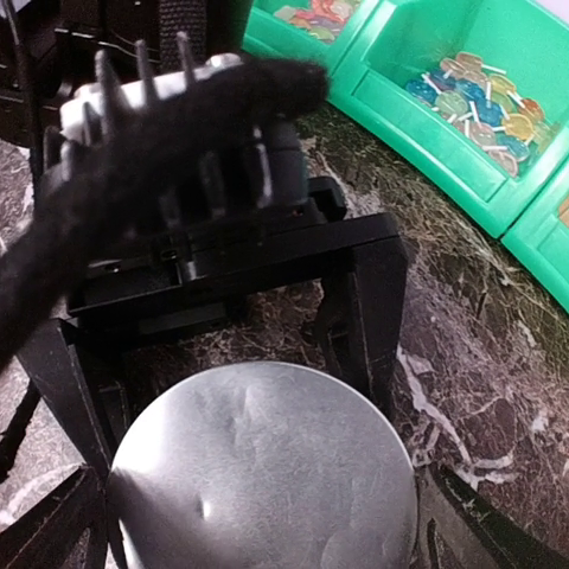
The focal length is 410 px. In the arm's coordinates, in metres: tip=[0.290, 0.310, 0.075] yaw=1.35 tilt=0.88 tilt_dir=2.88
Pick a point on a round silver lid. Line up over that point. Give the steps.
Round silver lid: at (259, 465)
Where the gripper would land: (260, 491)
Error right in the picture ≈ -0.001 m
Error up in the picture ≈ 0.007 m
Picture right, in the arm's axes = (cos(yaw), sin(yaw)) = (cos(1.35), sin(1.35)) = (0.219, 0.976)
Picture up, in the arm's axes = (-sin(yaw), cos(yaw)) = (-0.976, 0.219)
Move = error right * picture right + error up * picture up = -0.001 * (0.219, 0.976) + 0.007 * (-0.976, 0.219) = (-0.007, 0.001) m
Goal = tip + move = (0.290, 0.310) + (-0.007, 0.001) = (0.283, 0.311) m
Distance to move = sqrt((-0.007)^2 + 0.001^2) = 0.007 m
Lined up before the move (within 0.02 m)? 0.007 < 0.02, so yes
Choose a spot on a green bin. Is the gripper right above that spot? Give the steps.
Green bin: at (532, 234)
Where the gripper would land: (260, 491)
Error right in the picture ≈ 0.129 m
Error up in the picture ≈ 0.096 m
Picture right, in the arm's axes = (cos(yaw), sin(yaw)) = (cos(1.35), sin(1.35)) = (0.219, 0.976)
Picture up, in the arm's axes = (-sin(yaw), cos(yaw)) = (-0.976, 0.219)
Move = error right * picture right + error up * picture up = 0.129 * (0.219, 0.976) + 0.096 * (-0.976, 0.219) = (-0.065, 0.147) m
Goal = tip + move = (0.290, 0.310) + (-0.065, 0.147) = (0.225, 0.457) m
Distance to move = sqrt((-0.065)^2 + 0.147^2) = 0.161 m
Lined up (within 0.02 m)? 0.161 >= 0.02, so no
